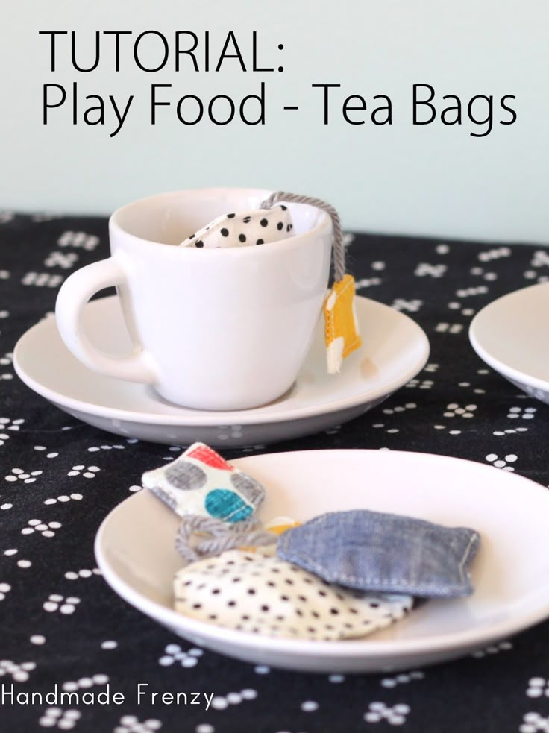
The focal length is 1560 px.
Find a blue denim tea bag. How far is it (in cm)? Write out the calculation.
Position in the image: (384, 552)
Edge pixels: (278, 542), (469, 563)
Size in the image = √((469 − 278)² + (563 − 542)²) = 192 px
Physical size ≈ 5.0 cm
Depth = focal length × physical size ÷ size in the image = 1560 × 5.0 ÷ 192 = 40.6 cm
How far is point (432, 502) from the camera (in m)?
0.45
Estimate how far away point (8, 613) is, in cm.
43.2
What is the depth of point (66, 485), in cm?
50.2
